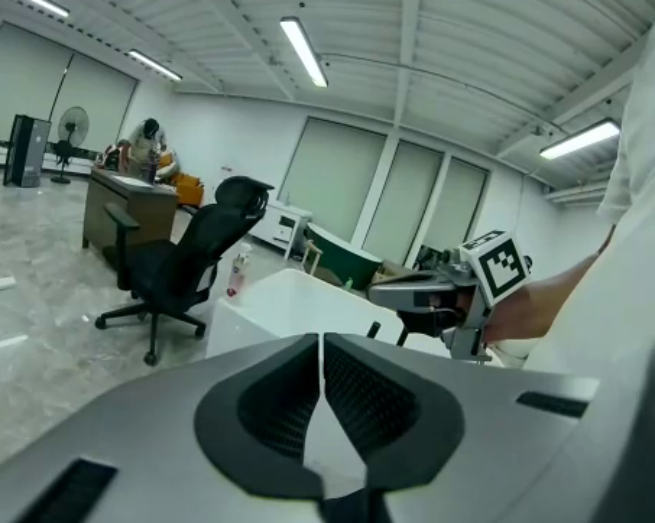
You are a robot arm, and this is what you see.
For point x=327, y=289 and point x=363, y=62, which is farther from the camera?
(A) point x=327, y=289
(B) point x=363, y=62

B

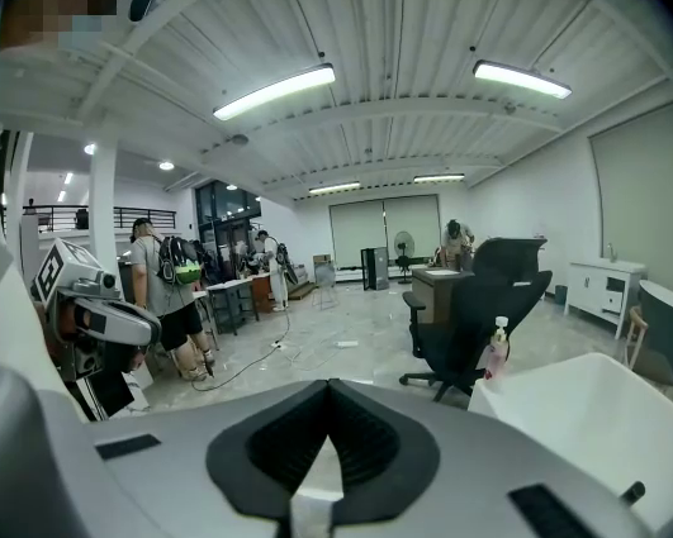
For point x=453, y=194 and point x=335, y=151, which is farther from the camera?
(A) point x=453, y=194
(B) point x=335, y=151

A

